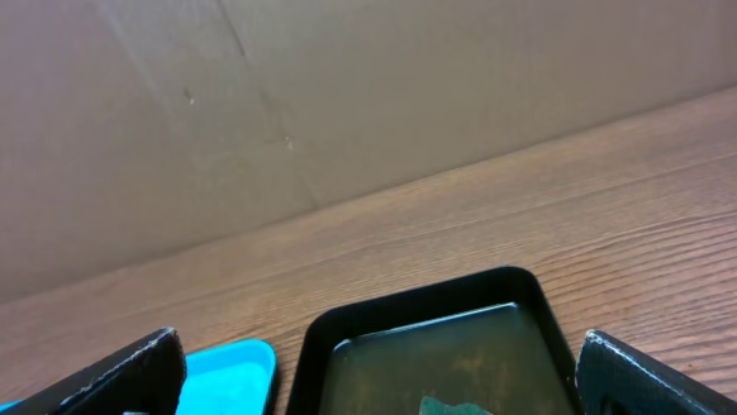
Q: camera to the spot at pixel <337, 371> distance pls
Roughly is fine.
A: about 0.34 m
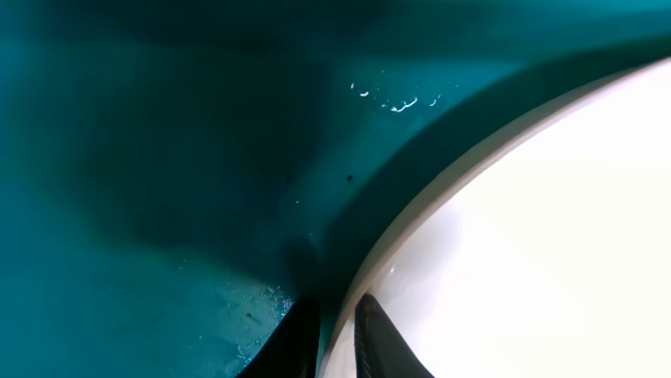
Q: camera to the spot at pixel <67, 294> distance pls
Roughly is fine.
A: about 0.09 m
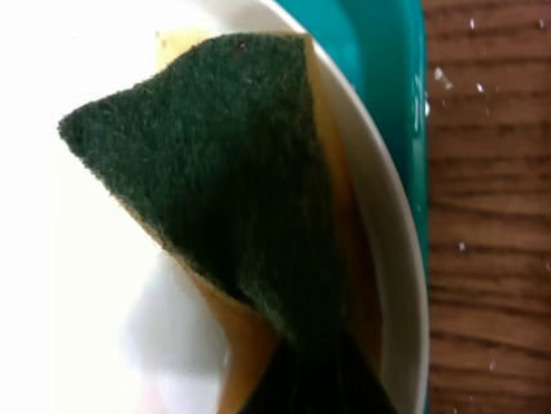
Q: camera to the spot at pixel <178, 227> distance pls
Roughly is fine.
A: about 0.10 m
